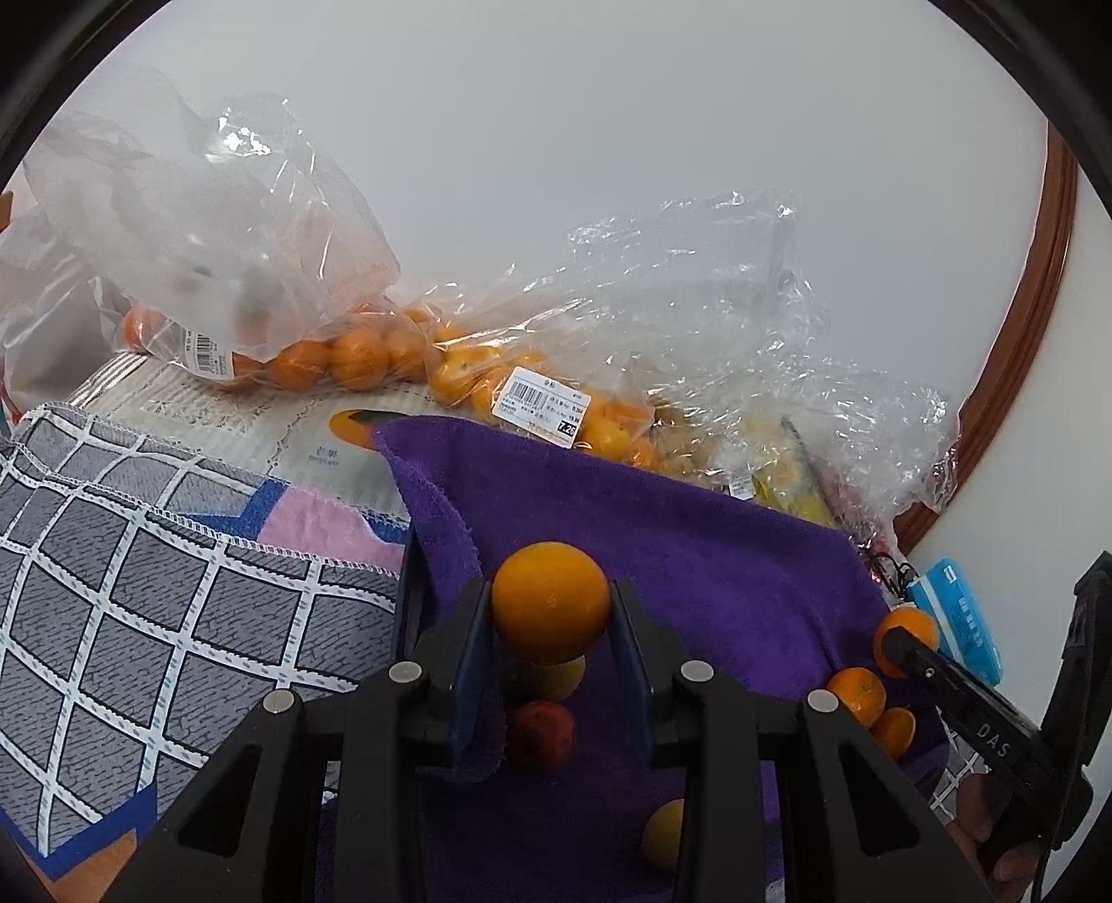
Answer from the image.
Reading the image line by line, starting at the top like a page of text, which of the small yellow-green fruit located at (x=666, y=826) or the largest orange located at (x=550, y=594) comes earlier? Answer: The largest orange.
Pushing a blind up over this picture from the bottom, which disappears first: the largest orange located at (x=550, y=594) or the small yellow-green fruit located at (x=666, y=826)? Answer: The small yellow-green fruit.
